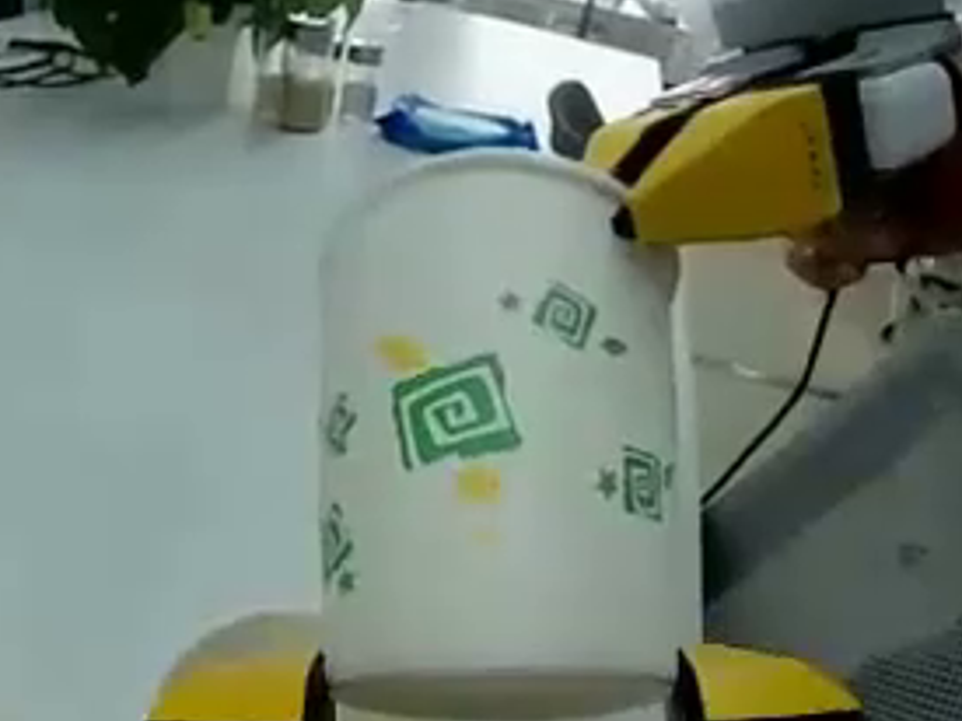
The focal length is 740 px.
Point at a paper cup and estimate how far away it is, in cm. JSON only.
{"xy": [508, 526], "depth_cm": 10.0}
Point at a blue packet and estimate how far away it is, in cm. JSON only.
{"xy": [421, 124], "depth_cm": 79.2}
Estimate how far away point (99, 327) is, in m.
0.408
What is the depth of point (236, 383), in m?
0.397
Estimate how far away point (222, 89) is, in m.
0.796
